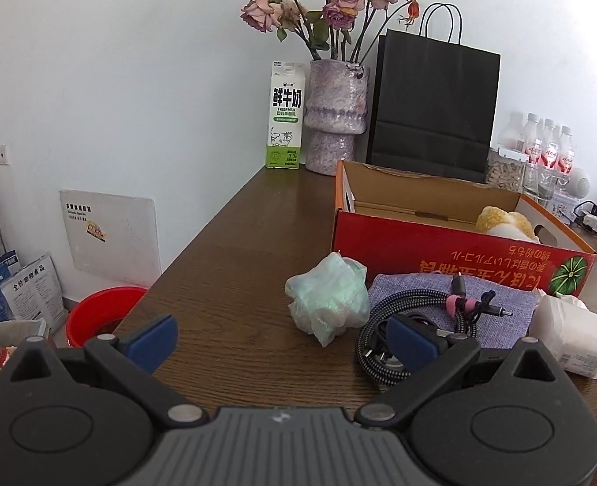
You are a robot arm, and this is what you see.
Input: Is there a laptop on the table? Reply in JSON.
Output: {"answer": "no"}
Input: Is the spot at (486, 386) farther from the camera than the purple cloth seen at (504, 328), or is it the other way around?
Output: purple cloth seen at (504, 328)
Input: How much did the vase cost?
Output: I can't tell the vase's price from a photo.
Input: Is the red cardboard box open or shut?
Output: Open
